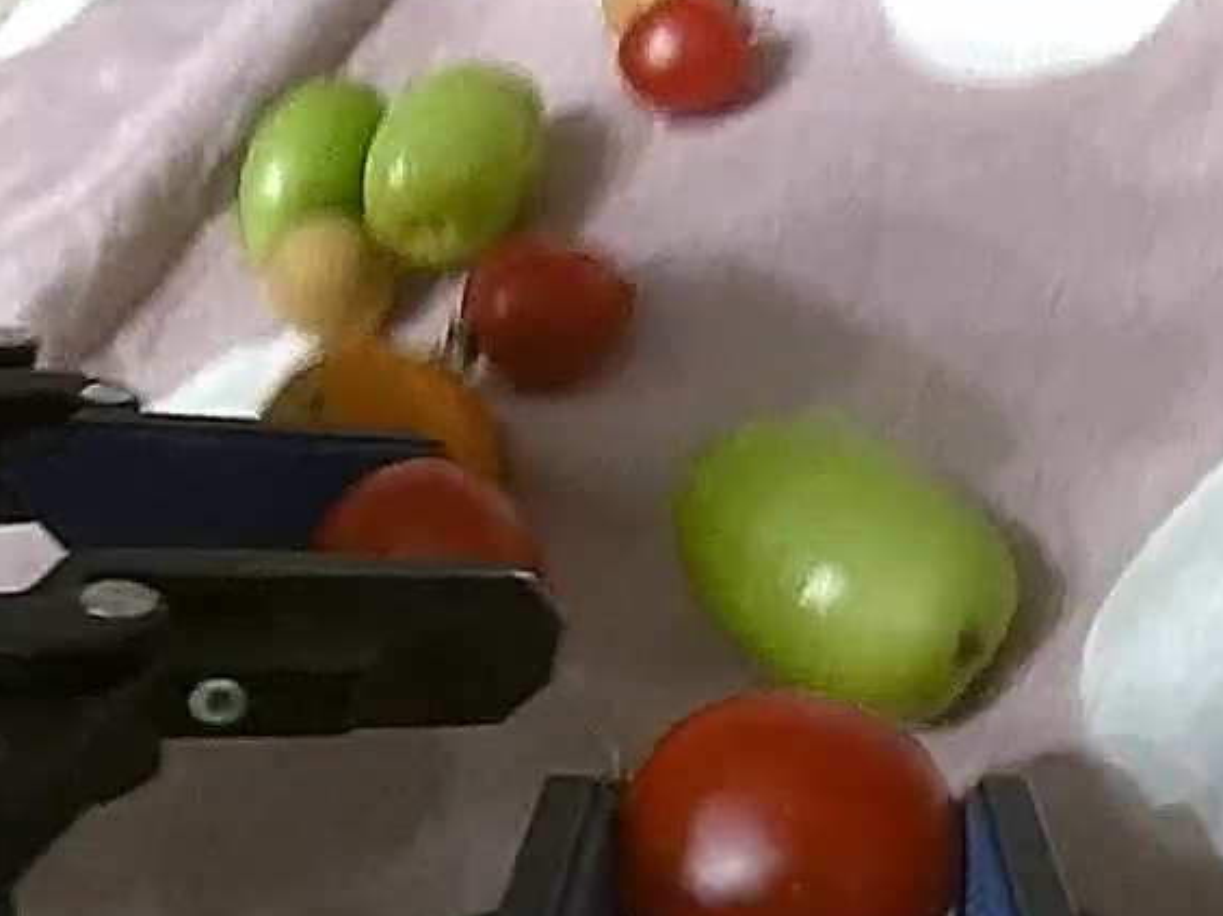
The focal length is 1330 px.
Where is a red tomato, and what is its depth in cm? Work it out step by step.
Position in the image: (786, 826)
Edges: (620, 852), (960, 852)
Size in the image = 960 - 620 = 340 px
Real size ≈ 3.0 cm
Depth = focal length × real size / size in the image = 1330 × 3.0 / 340 = 11.7 cm
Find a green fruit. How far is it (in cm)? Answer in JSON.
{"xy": [834, 561], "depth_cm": 17.0}
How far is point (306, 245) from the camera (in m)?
0.25
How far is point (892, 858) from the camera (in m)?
0.11
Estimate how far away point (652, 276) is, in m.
0.26
